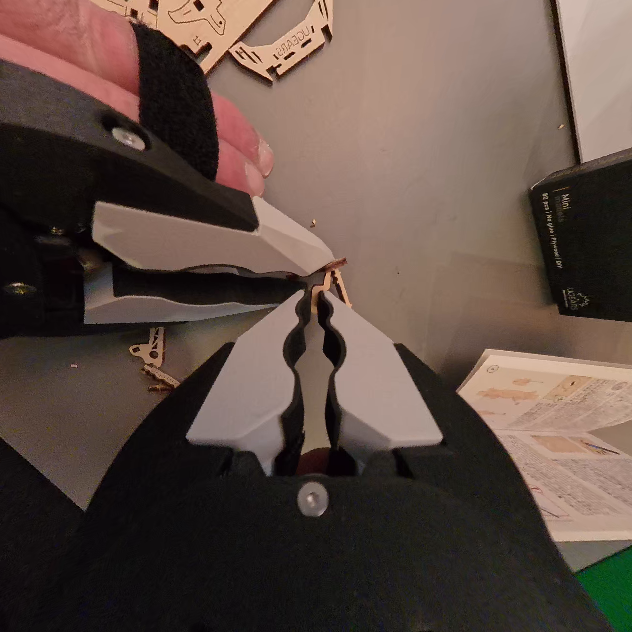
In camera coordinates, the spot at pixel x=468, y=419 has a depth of 6.9 centimeters.
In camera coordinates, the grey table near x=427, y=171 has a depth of 15.8 centimeters.
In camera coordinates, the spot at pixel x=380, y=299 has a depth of 17.3 centimeters.
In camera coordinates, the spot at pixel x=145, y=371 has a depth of 15.5 centimeters.
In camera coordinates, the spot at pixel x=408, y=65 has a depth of 14.3 centimeters.
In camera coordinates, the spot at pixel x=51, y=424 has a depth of 15.8 centimeters.
